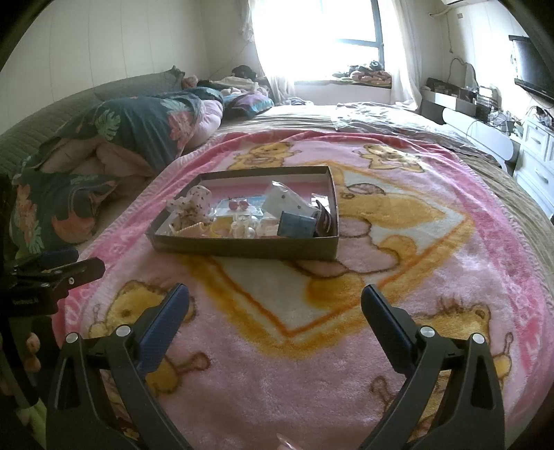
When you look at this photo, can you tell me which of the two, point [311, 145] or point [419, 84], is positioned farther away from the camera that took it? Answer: point [419, 84]
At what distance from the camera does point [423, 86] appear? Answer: about 1.775 metres
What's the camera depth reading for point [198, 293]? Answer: about 0.246 metres
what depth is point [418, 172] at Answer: about 0.444 metres
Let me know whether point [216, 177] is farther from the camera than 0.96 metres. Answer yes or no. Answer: no
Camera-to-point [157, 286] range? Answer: about 0.257 metres
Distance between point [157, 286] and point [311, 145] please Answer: about 0.589 metres
